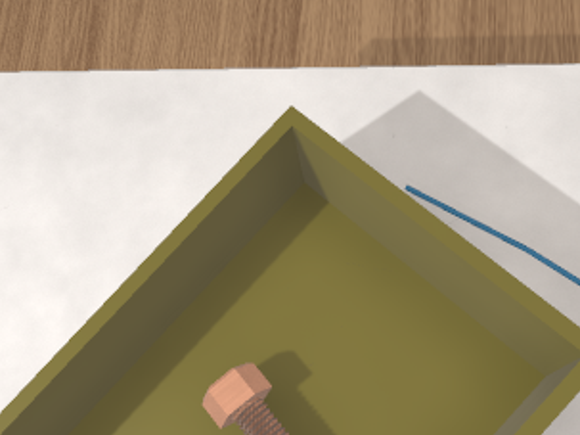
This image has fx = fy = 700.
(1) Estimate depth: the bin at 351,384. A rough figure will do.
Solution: 38 centimeters.
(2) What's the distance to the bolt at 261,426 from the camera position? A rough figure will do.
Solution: 35 centimeters.
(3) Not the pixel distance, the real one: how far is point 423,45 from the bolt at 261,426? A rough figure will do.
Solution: 99 centimeters.
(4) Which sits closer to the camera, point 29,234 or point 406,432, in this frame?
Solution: Point 406,432.
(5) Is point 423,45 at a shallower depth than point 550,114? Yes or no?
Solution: No.
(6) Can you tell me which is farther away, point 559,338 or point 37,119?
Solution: Point 37,119.
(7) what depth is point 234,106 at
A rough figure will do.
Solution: 45 centimeters.
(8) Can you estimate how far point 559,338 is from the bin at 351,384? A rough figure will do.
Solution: 11 centimeters.
